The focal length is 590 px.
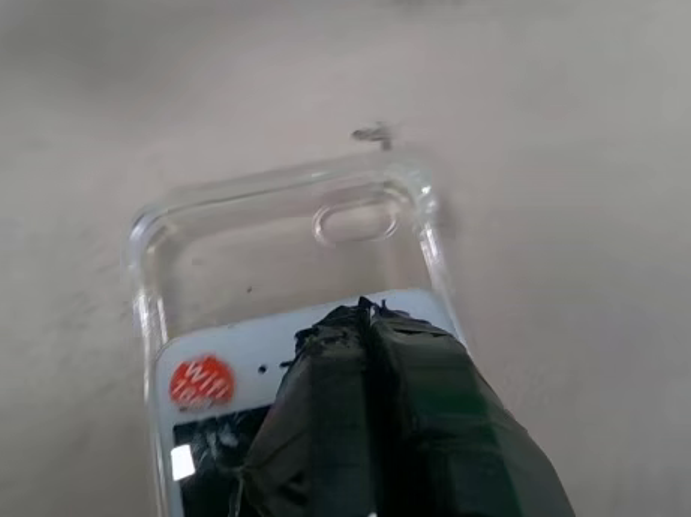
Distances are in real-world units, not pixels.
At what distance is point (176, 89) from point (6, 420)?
71 mm

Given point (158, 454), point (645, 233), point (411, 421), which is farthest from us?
point (645, 233)

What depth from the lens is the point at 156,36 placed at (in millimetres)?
123

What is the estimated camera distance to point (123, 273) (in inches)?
4.27

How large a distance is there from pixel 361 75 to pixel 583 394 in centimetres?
7.4

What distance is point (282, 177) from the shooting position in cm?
11.5

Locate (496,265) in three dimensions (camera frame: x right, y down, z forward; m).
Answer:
(0.027, 0.001, 0.110)

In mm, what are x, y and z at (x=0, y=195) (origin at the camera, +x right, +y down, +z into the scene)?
(-68, -13, 113)

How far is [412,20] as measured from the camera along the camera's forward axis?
126mm

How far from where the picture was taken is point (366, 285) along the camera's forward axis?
0.109 m

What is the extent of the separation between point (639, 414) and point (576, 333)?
0.054 feet

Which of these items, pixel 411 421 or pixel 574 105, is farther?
pixel 574 105

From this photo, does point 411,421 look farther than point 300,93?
No

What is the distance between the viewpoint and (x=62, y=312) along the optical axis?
10.6 cm

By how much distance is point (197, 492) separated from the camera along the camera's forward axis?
0.087m

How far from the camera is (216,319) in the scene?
0.350 ft

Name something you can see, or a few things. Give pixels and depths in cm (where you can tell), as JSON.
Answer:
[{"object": "white smartphone", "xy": [246, 366], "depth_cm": 9.5}, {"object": "clear plastic phone case", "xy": [284, 222]}]

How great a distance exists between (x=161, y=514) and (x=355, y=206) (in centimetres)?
6.5
